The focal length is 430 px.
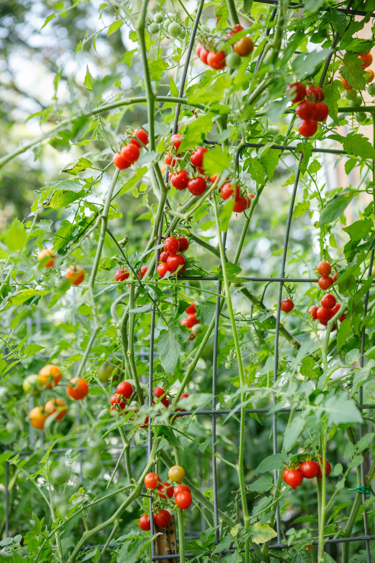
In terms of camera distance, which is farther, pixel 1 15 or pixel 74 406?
pixel 1 15

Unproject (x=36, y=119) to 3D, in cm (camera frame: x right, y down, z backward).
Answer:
(-36, -38, -103)

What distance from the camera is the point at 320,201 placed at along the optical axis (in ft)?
3.91

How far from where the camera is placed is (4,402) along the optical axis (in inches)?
23.6

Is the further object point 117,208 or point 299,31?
point 117,208

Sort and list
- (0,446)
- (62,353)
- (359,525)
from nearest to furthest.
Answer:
(359,525) → (0,446) → (62,353)

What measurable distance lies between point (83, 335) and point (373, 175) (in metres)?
0.92

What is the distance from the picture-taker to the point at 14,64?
14.8 ft

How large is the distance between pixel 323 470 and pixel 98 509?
1.25 meters

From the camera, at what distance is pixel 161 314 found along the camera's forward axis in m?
0.89

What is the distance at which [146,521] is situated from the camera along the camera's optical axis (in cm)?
89

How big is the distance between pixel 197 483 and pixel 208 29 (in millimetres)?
1441

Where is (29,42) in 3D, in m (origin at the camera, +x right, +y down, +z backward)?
(-1.58, -2.39, -4.32)

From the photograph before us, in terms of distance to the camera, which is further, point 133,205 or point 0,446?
point 133,205

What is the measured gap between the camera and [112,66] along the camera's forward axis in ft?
14.2

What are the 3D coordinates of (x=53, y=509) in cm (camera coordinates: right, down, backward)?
(-28, 48, -90)

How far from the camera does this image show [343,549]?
3.20ft

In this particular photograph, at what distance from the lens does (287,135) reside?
942 millimetres

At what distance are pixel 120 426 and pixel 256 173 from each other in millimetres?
596

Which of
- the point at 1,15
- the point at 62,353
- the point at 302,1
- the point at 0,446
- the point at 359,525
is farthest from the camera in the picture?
the point at 1,15

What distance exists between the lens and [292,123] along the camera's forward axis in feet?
3.18

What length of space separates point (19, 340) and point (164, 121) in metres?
1.03

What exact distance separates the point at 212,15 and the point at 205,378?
284 cm
